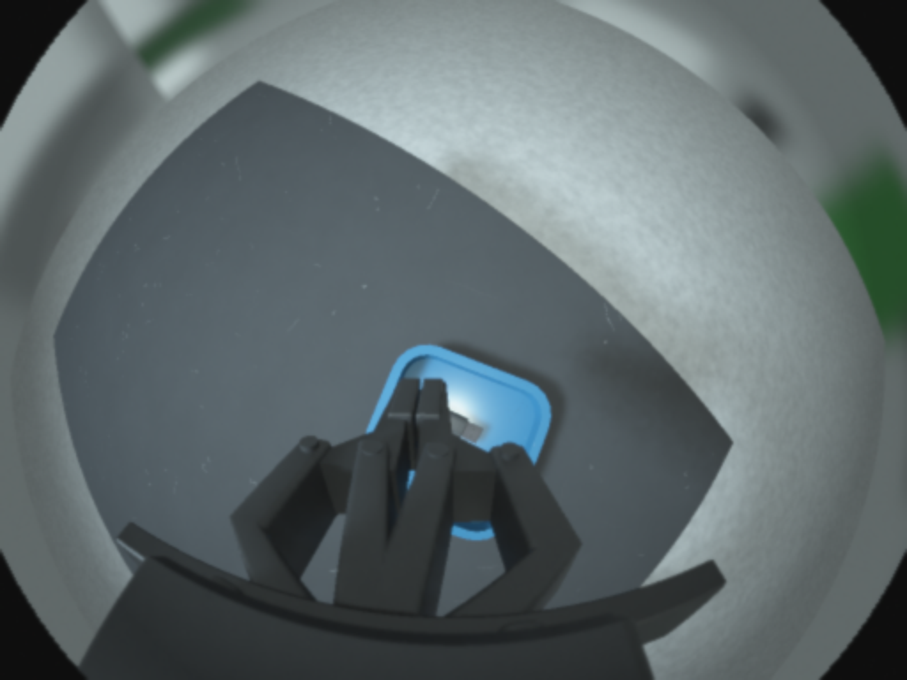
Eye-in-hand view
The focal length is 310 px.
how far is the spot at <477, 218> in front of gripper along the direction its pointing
0.187 m

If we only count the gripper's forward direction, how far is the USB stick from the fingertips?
0.086 m

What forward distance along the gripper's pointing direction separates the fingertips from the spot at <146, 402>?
0.089 m

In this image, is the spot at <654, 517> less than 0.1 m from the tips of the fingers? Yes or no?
no

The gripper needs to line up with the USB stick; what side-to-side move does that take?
right 0.018 m

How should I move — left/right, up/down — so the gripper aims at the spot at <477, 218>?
right 0.031 m / up 0.072 m

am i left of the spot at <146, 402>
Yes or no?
no

